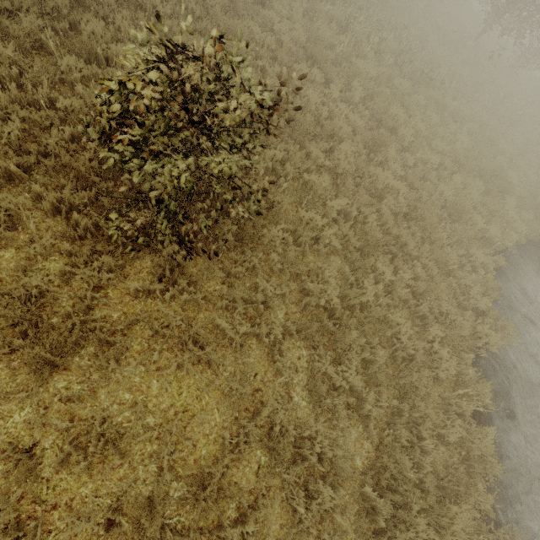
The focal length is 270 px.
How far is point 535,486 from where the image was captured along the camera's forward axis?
545 cm

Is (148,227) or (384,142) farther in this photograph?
(384,142)

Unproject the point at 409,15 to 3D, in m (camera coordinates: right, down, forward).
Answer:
(8.11, -14.77, 15.67)

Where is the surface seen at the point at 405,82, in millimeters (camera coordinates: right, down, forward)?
(4984, -6910, 9938)

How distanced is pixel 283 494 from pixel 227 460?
35.4 inches

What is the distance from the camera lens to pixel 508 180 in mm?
10602

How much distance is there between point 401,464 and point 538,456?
445 cm

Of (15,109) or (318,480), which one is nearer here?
(318,480)

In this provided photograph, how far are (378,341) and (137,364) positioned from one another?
3993mm

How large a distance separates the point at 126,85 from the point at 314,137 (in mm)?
5485

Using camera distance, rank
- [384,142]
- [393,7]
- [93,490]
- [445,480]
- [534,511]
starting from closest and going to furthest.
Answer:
1. [93,490]
2. [445,480]
3. [534,511]
4. [384,142]
5. [393,7]

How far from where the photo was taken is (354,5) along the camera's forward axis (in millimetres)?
12469

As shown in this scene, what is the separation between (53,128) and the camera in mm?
4238

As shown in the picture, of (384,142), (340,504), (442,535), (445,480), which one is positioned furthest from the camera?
(384,142)

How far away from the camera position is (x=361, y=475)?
4.12 m

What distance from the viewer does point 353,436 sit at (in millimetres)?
4328

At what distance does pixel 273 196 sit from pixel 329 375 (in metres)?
3.56

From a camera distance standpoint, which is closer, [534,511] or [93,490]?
[93,490]

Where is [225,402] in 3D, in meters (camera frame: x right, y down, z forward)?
(-0.58, 1.74, 3.55)

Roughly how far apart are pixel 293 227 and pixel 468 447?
4.92 metres

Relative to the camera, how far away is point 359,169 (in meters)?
7.21

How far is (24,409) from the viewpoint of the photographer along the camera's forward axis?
3008mm

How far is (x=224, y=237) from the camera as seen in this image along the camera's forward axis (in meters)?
4.57
